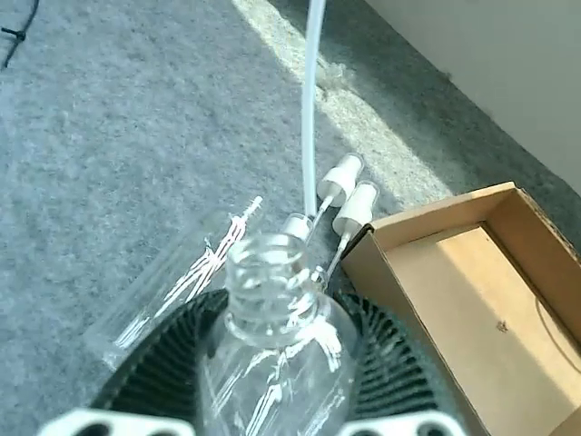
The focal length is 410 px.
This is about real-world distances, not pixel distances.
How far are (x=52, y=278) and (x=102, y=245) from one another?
29 mm

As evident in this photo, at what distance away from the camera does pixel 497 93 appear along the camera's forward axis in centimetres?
47.7

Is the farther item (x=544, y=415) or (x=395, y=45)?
(x=395, y=45)

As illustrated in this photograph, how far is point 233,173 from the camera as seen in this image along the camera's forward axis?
0.28 meters

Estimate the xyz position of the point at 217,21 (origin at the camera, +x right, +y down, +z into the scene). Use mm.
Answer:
(-75, -178, 371)

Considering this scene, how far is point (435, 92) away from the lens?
45.9 cm

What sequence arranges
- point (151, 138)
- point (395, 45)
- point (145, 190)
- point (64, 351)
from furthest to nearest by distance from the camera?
point (395, 45)
point (151, 138)
point (145, 190)
point (64, 351)

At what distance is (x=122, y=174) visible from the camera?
252 mm

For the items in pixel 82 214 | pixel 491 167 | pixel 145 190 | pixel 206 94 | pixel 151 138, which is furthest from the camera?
pixel 491 167

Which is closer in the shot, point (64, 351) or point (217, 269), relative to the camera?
point (64, 351)

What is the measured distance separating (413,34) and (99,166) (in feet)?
1.35

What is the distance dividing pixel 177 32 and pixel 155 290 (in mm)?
230

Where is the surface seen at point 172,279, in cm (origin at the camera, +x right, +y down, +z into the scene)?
(-7.2, 3.4, 22.8)

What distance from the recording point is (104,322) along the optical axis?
0.670 ft

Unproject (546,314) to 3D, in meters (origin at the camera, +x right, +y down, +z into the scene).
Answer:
(0.190, 0.074, 0.318)

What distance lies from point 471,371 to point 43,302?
9.89 inches

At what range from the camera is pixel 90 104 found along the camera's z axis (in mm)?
272

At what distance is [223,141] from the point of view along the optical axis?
0.30 m

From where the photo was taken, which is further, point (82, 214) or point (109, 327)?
point (82, 214)

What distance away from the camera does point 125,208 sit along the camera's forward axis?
241mm

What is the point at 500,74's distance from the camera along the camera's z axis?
0.47 meters

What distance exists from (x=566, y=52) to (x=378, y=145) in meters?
0.23

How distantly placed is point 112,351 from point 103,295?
30 millimetres
